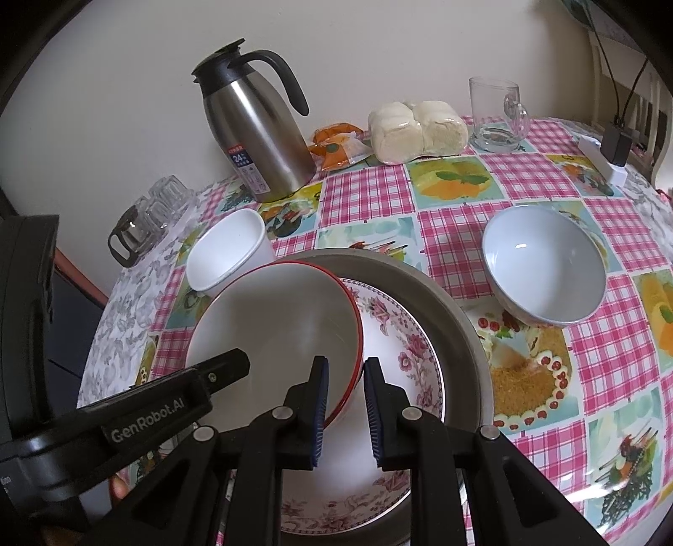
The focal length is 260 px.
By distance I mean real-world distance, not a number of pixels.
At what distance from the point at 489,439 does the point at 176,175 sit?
2.571 ft

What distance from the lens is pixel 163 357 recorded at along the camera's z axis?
293mm

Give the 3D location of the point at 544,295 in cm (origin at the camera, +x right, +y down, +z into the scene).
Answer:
(17.4, 0.0, 17.2)

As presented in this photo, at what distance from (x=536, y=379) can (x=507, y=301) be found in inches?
2.96

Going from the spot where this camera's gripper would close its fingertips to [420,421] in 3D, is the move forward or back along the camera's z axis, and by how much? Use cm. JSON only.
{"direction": "back", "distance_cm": 5.7}

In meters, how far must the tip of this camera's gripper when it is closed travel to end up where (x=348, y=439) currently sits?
0.06

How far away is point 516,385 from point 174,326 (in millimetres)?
408

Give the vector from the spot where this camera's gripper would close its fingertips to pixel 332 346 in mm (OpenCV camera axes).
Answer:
(-6, -7, 21)

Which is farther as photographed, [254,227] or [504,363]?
[254,227]

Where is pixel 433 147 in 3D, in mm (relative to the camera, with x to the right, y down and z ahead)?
(135, -216, 315)

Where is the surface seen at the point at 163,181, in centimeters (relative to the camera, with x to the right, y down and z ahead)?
(-45.3, -29.4, 49.9)

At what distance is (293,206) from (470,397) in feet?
1.13

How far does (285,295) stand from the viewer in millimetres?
157

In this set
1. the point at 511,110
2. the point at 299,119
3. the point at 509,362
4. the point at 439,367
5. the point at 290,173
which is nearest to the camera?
the point at 439,367

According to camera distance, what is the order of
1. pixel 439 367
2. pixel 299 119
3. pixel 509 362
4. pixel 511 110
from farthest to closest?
pixel 299 119
pixel 511 110
pixel 509 362
pixel 439 367

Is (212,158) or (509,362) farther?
(212,158)

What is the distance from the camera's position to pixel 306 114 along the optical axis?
294 millimetres

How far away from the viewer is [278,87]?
389mm

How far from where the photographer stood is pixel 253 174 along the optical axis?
35.6 centimetres

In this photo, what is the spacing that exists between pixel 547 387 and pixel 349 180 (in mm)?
353

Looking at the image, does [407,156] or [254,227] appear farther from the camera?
[407,156]

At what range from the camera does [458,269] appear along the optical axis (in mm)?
226

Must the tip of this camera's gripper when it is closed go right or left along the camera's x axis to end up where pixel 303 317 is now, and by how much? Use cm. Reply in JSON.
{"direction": "left", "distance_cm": 2.5}

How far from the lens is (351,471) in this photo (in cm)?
13.5

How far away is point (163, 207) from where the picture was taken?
0.46 meters

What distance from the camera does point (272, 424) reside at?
0.07m

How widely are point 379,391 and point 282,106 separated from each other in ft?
1.31
